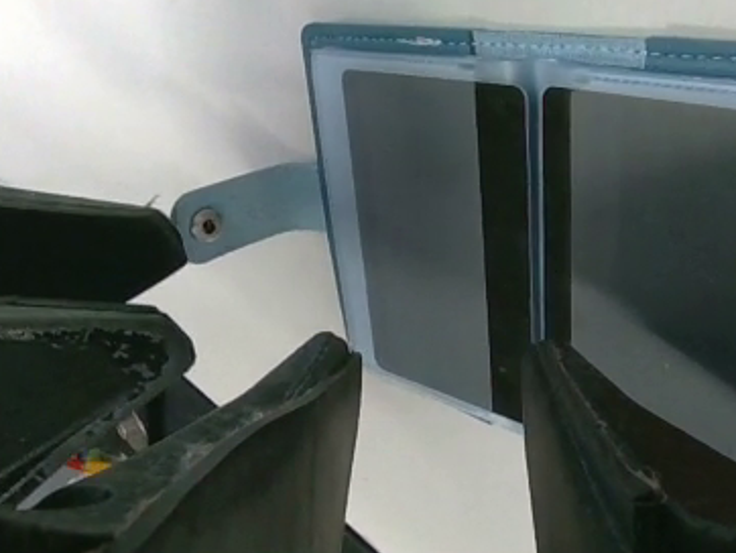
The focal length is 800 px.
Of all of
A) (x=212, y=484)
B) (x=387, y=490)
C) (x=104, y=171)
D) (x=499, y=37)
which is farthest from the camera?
(x=104, y=171)

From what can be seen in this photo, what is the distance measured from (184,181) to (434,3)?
5.78 inches

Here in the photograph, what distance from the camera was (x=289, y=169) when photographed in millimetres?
241

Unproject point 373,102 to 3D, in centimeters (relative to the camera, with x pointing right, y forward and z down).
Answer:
(0.2, 20.0, -4.4)

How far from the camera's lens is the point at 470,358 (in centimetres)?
20.4

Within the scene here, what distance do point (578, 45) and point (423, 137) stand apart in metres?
0.046

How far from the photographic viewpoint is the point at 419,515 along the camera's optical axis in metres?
0.262

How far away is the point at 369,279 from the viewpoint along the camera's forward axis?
0.226m

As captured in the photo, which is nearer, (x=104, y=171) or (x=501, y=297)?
(x=501, y=297)

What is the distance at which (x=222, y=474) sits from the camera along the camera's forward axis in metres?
0.082

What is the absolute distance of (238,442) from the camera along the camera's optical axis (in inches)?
3.59

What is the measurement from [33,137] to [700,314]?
1.129ft

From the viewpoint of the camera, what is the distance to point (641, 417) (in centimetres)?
9.5

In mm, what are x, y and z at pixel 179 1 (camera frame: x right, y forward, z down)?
(-60, 261, -89)

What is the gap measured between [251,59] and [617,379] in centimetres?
14.5

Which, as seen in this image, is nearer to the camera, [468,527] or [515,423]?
[515,423]

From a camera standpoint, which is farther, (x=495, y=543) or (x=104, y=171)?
(x=104, y=171)

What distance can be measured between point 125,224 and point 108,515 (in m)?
0.127

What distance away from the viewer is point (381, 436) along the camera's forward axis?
0.862 ft

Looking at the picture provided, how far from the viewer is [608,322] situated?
0.545 feet

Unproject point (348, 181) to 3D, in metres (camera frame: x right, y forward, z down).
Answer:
(-0.005, 0.217, -0.026)

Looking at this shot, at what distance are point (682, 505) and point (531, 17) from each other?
0.123 meters

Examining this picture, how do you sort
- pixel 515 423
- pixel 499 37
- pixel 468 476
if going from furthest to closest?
pixel 468 476
pixel 515 423
pixel 499 37
